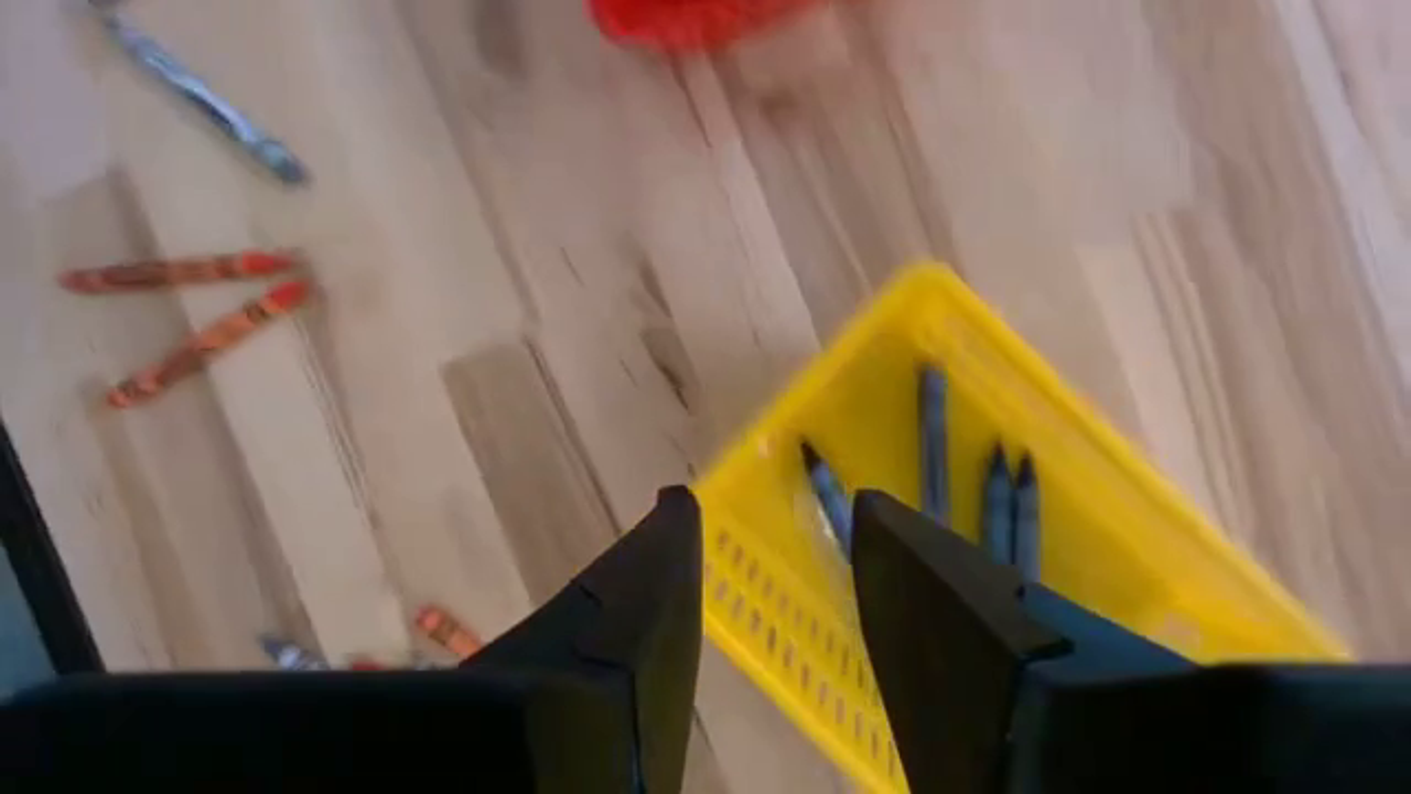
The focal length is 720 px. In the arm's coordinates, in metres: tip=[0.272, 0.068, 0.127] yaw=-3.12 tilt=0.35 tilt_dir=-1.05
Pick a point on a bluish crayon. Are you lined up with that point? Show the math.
Bluish crayon: at (825, 484)
Going straight down, the gripper lands at: (820, 435)
Error right in the image ~ 0.002 m
Error up in the image ~ -0.017 m
Image right, in the arm's axes = (cos(yaw), sin(yaw)) = (cos(-3.12), sin(-3.12)) = (-1.000, -0.022)
Image up, in the arm's axes = (-sin(yaw), cos(yaw)) = (0.022, -1.000)
Move = error right * image right + error up * image up = 0.002 * (-1.000, -0.022) + (-0.017) * (0.022, -1.000) = (-0.002, 0.017) m
New position = tip + move = (0.272, 0.068) + (-0.002, 0.017) = (0.270, 0.085) m
Length of the move = sqrt((-0.002)**2 + 0.017**2) = 0.017 m
Lined up (within 0.02 m)? 0.017 < 0.02, so yes
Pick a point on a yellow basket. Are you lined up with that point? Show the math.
Yellow basket: at (1143, 563)
Going straight down, the gripper lands at: (820, 435)
Error right in the image ~ 0.105 m
Error up in the image ~ -0.040 m
Image right, in the arm's axes = (cos(yaw), sin(yaw)) = (cos(-3.12), sin(-3.12)) = (-1.000, -0.022)
Image up, in the arm's axes = (-sin(yaw), cos(yaw)) = (0.022, -1.000)
Move = error right * image right + error up * image up = 0.105 * (-1.000, -0.022) + (-0.040) * (0.022, -1.000) = (-0.106, 0.038) m
New position = tip + move = (0.272, 0.068) + (-0.106, 0.038) = (0.166, 0.106) m
Length of the move = sqrt((-0.106)**2 + 0.038**2) = 0.113 m
Lined up (within 0.02 m)? 0.113 >= 0.02, so no
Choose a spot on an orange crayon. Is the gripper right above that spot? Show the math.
Orange crayon: at (217, 338)
Going straight down, the gripper lands at: (820, 435)
Error right in the image ~ -0.227 m
Error up in the image ~ 0.032 m
Image right, in the arm's axes = (cos(yaw), sin(yaw)) = (cos(-3.12), sin(-3.12)) = (-1.000, -0.022)
Image up, in the arm's axes = (-sin(yaw), cos(yaw)) = (0.022, -1.000)
Move = error right * image right + error up * image up = -0.227 * (-1.000, -0.022) + 0.032 * (0.022, -1.000) = (0.228, -0.027) m
New position = tip + move = (0.272, 0.068) + (0.228, -0.027) = (0.500, 0.041) m
Length of the move = sqrt(0.228**2 + (-0.027)**2) = 0.230 m
Lined up (within 0.02 m)? 0.230 >= 0.02, so no
